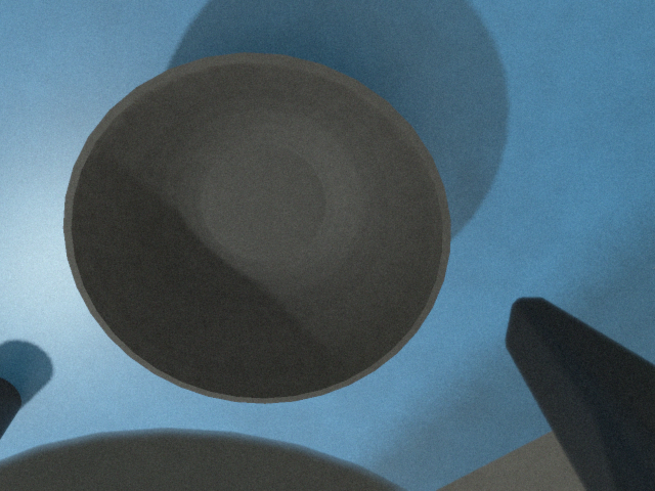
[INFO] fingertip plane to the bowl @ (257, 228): 14 cm
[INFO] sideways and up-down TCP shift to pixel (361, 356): 4 cm to the right, 8 cm down
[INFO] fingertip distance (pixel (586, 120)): 20 cm
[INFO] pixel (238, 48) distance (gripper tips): 15 cm
